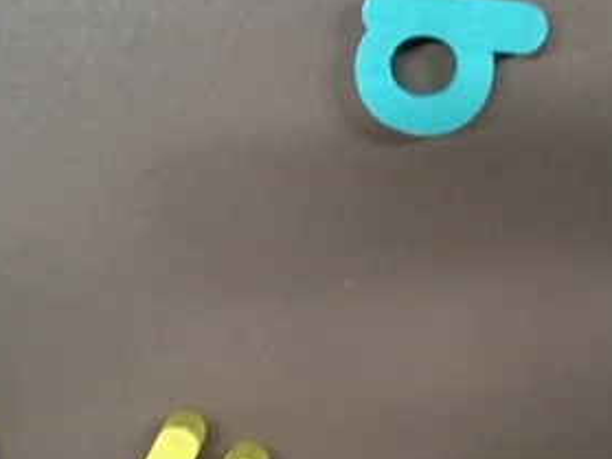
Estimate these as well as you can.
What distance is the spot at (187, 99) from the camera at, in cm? 16.1
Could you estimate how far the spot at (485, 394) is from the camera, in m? 0.167
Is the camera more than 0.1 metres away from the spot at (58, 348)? yep
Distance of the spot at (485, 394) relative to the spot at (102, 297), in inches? 3.1
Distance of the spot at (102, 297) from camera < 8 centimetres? nope
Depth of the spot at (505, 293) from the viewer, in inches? 6.4
